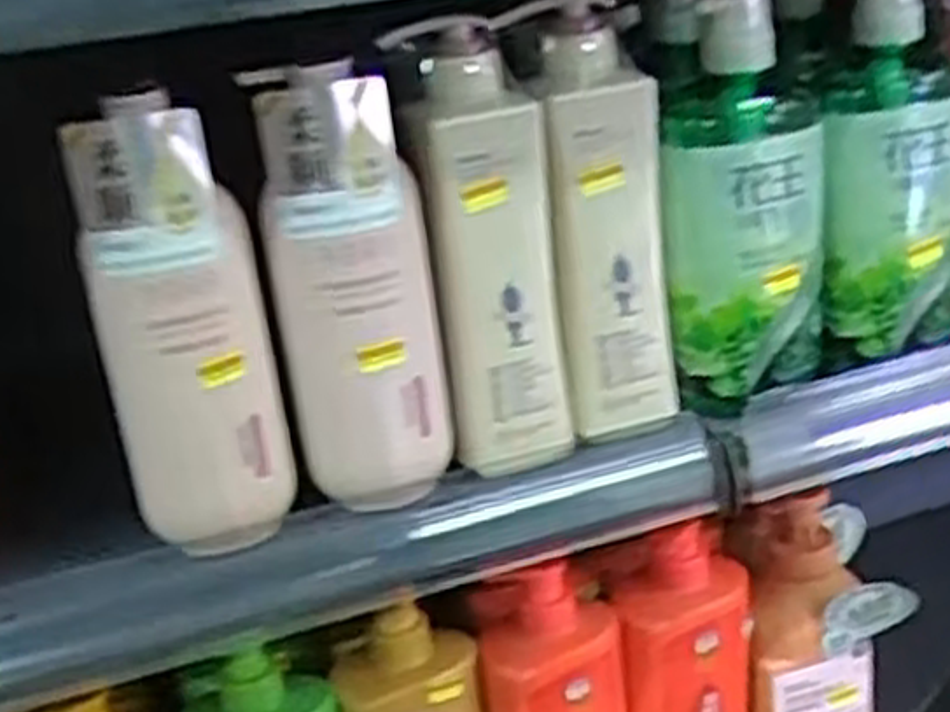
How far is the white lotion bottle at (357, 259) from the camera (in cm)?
62.3
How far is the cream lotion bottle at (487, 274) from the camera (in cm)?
66.0
